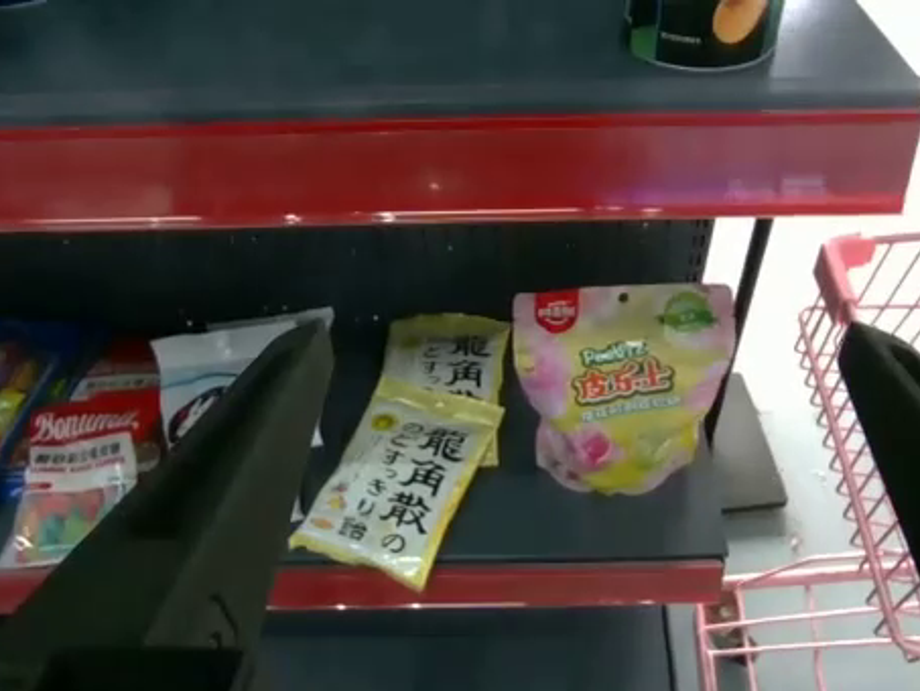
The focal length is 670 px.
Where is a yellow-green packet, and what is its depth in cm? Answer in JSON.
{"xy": [386, 500], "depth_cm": 58.5}
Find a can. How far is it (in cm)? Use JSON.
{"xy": [685, 33], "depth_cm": 25.7}
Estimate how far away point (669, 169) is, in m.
0.260
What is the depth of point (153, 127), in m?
0.260
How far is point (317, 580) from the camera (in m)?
0.576
